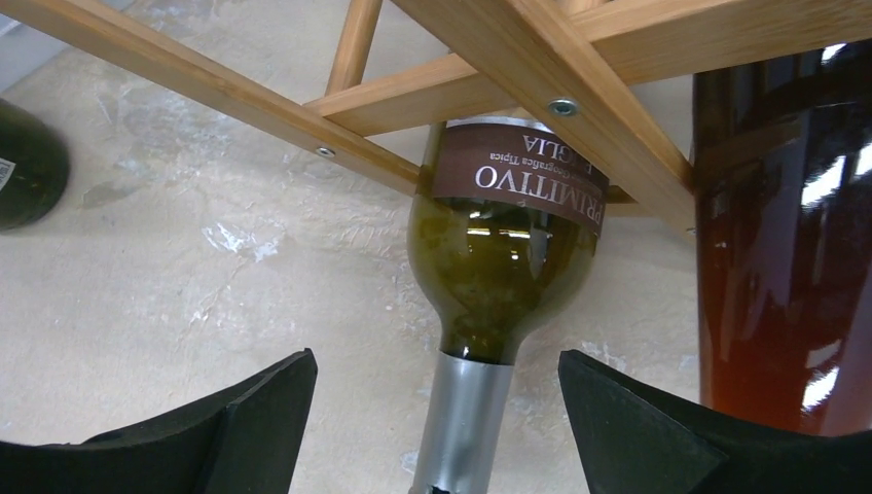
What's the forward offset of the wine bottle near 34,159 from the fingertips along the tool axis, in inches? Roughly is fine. Roughly 5 inches.
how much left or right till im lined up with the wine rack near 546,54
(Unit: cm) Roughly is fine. Right by 2 centimetres.
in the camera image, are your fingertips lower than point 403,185 Yes.
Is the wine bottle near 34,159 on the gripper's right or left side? Left.
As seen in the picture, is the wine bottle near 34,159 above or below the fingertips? Above.
